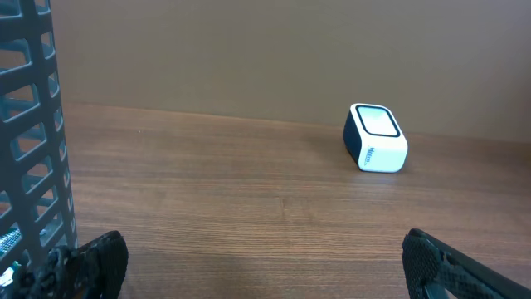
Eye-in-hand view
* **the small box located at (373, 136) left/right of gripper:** Right.
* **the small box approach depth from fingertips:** 35.8 cm.
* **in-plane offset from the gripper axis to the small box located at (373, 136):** Right by 18.5 cm; down by 11.2 cm.
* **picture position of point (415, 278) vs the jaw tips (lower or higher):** Lower.
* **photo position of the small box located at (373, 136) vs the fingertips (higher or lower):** Higher.
